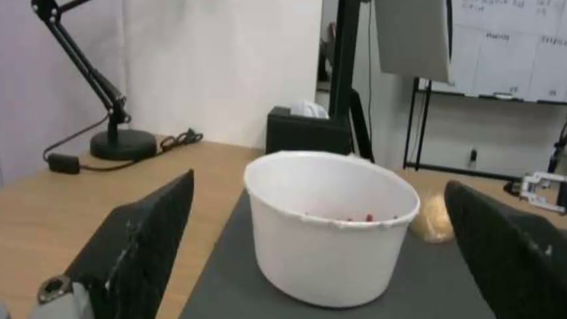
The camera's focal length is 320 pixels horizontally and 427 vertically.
Determine the physical width of the white bowl.
1: 17.9 cm 2: 9.1 cm 3: 4.6 cm 4: 2.3 cm
1
Find the distance between the white bowl and the camera.
1: 49.6 cm 2: 34.5 cm
2
